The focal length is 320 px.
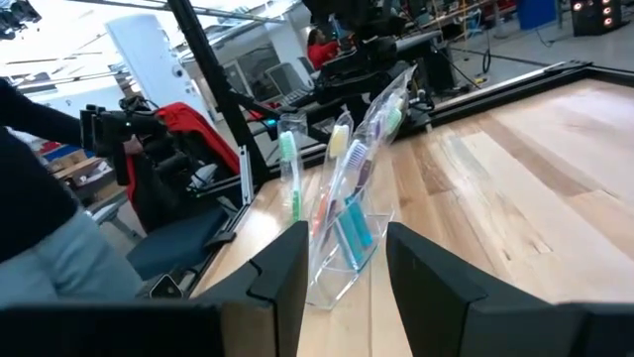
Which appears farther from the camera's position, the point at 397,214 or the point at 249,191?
the point at 249,191

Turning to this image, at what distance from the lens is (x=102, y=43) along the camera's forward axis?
13.745 ft

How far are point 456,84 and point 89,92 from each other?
4.837 meters

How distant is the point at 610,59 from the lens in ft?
9.497

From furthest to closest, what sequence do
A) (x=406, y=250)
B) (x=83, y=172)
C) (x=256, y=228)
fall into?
1. (x=83, y=172)
2. (x=256, y=228)
3. (x=406, y=250)

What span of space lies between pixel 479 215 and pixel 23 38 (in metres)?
5.669

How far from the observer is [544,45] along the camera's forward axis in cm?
416.5

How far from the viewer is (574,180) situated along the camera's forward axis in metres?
0.372

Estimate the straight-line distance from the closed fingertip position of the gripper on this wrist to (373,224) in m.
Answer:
0.353

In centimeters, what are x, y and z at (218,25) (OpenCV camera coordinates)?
(-148.9, -232.3, 481.3)

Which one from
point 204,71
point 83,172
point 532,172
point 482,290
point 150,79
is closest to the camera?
point 482,290

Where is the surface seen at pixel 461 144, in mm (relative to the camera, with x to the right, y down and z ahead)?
(260, -64, 581)

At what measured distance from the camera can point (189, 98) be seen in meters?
4.378

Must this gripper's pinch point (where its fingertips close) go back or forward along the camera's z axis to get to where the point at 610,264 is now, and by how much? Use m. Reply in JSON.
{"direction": "forward", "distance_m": 0.153}

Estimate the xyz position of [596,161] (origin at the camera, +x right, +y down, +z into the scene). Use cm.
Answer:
(34.0, -2.3, 38.8)

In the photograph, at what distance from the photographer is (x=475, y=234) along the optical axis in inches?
13.98

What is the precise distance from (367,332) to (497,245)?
0.528ft

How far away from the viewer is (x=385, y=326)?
29.1 centimetres

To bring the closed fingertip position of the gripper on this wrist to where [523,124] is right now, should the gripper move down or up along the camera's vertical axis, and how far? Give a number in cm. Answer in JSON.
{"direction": "up", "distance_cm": 11.4}

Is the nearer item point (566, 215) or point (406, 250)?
point (406, 250)

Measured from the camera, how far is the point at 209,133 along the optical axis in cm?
160.8

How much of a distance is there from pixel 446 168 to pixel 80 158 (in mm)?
3740

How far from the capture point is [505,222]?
35.4cm

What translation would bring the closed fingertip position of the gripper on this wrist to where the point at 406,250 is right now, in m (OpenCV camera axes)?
(0.013, 0.000, -0.025)

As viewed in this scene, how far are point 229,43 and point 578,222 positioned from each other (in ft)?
17.409

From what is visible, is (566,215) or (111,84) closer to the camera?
(566,215)

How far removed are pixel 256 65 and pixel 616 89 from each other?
500.0 centimetres
